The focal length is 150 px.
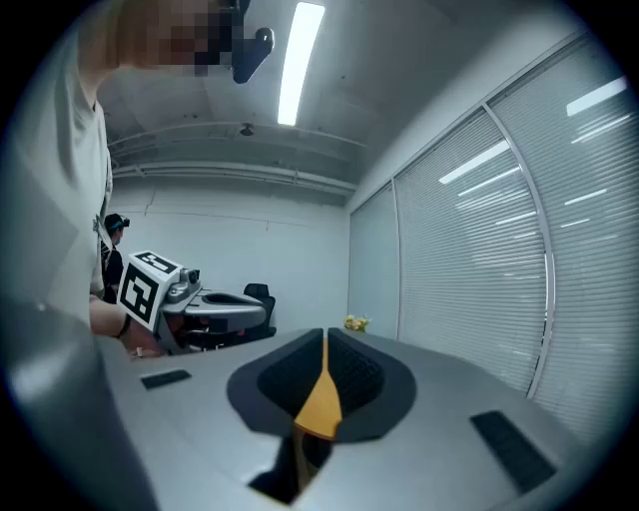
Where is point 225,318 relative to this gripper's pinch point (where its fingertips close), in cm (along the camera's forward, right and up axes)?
(5.0, -11.6, -2.8)

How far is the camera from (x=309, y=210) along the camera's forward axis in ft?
8.787

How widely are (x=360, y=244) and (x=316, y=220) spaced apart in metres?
0.991

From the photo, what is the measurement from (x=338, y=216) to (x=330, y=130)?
61.70 inches

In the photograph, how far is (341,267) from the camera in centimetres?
258.7

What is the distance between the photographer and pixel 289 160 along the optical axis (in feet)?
8.117

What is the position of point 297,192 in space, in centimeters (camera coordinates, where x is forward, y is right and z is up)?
(269.4, -52.5, 116.0)

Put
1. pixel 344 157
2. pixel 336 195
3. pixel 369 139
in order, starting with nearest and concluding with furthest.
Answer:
pixel 369 139, pixel 344 157, pixel 336 195

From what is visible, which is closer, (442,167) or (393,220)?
(442,167)

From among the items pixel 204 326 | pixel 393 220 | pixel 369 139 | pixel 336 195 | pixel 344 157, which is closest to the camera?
pixel 204 326

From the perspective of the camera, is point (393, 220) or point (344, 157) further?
point (344, 157)

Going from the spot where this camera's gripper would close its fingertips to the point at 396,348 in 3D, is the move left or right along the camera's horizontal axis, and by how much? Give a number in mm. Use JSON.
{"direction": "right", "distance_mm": 44}

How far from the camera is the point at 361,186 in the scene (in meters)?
2.202

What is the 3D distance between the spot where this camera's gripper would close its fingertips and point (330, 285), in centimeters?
242.9

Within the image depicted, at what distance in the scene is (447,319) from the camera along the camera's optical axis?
0.810 m

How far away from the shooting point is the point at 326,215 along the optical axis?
108.13 inches

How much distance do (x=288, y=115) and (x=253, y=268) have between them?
2.128m

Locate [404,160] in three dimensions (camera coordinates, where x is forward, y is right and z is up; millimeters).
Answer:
(1296, 822, 962)

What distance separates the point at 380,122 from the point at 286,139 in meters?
1.533

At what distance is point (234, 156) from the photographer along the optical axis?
2205mm

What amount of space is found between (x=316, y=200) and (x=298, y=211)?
0.424 m

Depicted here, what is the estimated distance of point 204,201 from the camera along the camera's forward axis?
218.9 cm

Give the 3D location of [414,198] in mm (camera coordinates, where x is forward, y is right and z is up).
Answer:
(1216, 825, 509)

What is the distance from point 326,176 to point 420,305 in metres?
2.581

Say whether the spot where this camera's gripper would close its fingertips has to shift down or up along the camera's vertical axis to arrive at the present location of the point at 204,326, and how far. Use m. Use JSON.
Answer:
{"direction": "down", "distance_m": 0.037}

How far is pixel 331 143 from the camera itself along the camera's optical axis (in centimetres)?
237.1

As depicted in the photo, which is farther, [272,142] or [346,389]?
[272,142]
